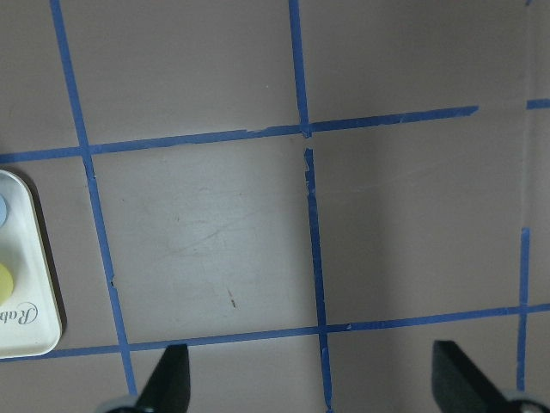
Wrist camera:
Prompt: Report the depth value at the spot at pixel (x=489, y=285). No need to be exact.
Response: 47 centimeters

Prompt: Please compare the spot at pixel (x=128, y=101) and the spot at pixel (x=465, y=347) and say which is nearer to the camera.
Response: The spot at pixel (x=128, y=101)

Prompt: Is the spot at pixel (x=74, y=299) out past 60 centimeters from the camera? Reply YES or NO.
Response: NO

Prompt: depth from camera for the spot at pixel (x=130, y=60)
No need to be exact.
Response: 41 centimeters

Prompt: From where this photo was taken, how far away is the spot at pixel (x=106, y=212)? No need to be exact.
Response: 45 centimeters

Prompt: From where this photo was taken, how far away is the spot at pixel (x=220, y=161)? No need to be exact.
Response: 44 centimeters

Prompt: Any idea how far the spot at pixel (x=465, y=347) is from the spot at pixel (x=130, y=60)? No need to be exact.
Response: 51 centimeters

